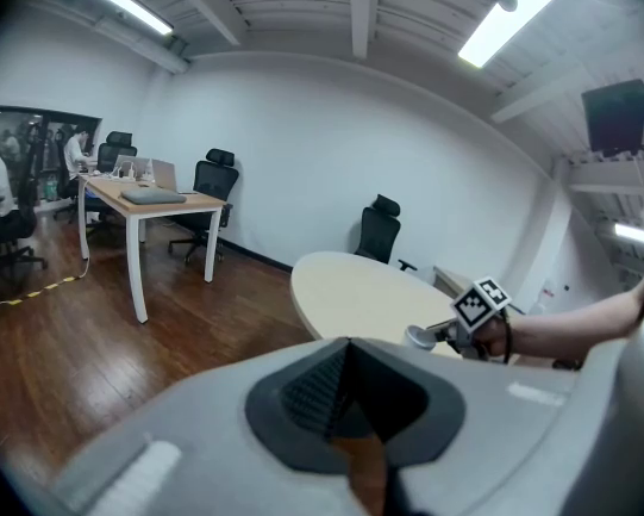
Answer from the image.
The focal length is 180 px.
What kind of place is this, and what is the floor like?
It's an office space with a shiny reddish-brown wood-look floor.
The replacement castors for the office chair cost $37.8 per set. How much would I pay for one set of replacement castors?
One set of replacement castors costs $37.8.
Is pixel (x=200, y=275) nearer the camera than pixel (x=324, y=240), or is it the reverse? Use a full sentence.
Of pixel (x=324, y=240) and pixel (x=200, y=275), the one nearer the lens is pixel (x=200, y=275).
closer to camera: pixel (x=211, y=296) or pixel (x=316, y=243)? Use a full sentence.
Checking pixel (x=211, y=296) against pixel (x=316, y=243), the one with less depth is pixel (x=211, y=296).
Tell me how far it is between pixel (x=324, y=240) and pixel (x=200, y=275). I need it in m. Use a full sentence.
The real-world distance between pixel (x=324, y=240) and pixel (x=200, y=275) is approximately 1.25 m.
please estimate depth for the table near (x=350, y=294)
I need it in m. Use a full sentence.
Measured from the camera, the table near (x=350, y=294) is 0.61 m away.
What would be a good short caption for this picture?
Gripper's view of an office with desks and chairs
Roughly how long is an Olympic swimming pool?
50 metres
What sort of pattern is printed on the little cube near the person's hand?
Black and white square marker pattern
